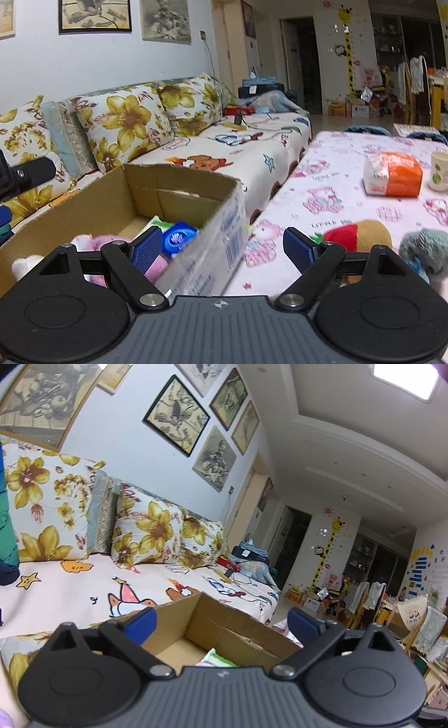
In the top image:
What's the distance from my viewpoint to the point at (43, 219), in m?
0.198 m.
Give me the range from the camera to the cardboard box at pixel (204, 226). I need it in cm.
16.9 cm.
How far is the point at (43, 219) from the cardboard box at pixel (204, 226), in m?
0.179 m.
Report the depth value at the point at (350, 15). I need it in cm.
234.9 cm.
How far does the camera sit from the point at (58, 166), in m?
0.613 m.
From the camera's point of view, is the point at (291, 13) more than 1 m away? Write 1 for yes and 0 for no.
1
